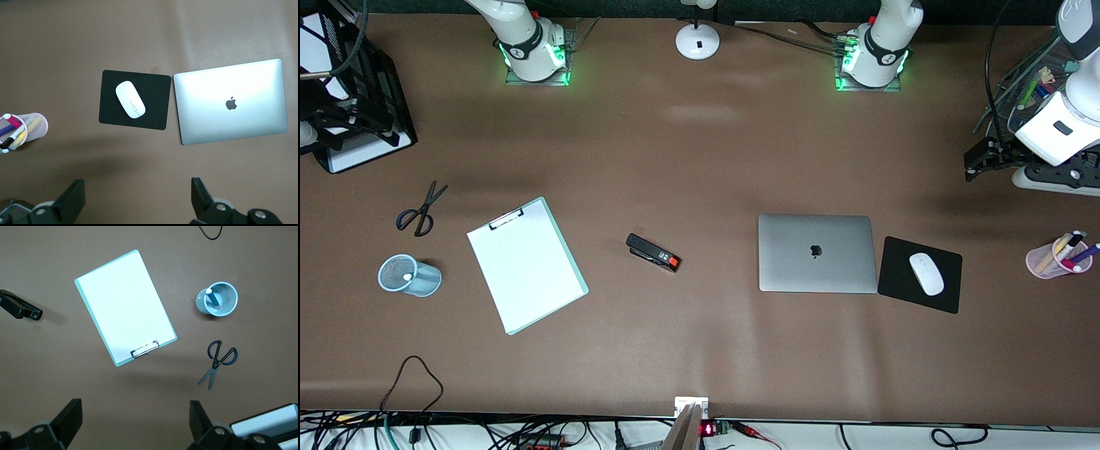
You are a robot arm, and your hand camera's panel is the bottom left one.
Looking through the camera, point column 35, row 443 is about 9.6 centimeters away.
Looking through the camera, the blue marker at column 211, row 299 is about 52.5 centimeters away.
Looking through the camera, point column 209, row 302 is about 56.5 centimeters away.
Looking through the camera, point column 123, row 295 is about 57.8 centimeters away.
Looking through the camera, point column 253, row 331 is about 57.9 centimeters away.
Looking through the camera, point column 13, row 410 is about 62.9 centimeters away.
